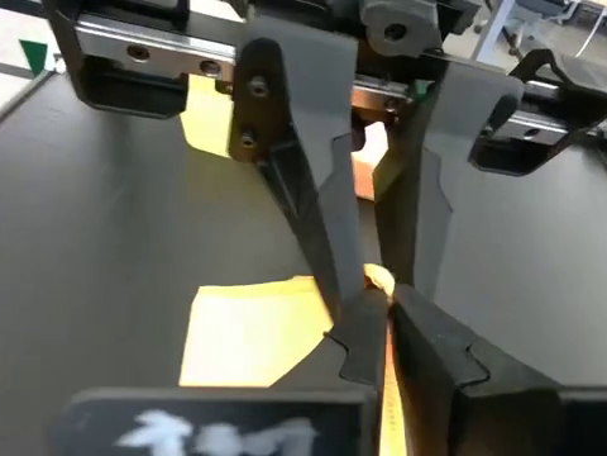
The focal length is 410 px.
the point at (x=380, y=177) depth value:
152 mm
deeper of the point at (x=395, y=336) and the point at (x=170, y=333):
the point at (x=170, y=333)
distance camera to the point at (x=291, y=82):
111 mm
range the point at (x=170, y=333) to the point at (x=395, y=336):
235 mm
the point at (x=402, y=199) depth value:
126 mm
